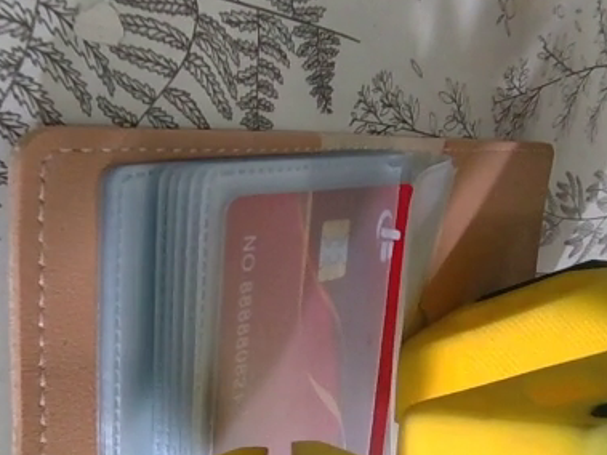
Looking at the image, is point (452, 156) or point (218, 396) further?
point (452, 156)

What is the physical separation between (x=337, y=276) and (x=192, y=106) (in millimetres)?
42

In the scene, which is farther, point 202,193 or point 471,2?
point 471,2

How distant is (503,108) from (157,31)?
0.112 meters

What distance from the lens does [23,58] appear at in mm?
81

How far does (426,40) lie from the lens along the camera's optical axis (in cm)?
14.5

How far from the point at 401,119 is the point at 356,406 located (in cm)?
6.5

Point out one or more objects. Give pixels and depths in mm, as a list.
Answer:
- red credit card [305,326]: 115 mm

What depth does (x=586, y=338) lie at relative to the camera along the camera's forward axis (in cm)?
14.8

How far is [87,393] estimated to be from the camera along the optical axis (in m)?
0.094

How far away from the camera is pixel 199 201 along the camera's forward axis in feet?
0.301

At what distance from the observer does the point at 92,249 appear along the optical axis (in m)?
0.090

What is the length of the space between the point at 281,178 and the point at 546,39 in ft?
0.403

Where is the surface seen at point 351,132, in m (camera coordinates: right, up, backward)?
(0.010, 0.020, -0.132)

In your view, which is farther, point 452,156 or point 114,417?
point 452,156

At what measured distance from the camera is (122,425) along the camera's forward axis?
0.098 m

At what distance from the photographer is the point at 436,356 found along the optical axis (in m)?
0.148

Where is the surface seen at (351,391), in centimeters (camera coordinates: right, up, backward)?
(1.0, -3.5, -13.2)
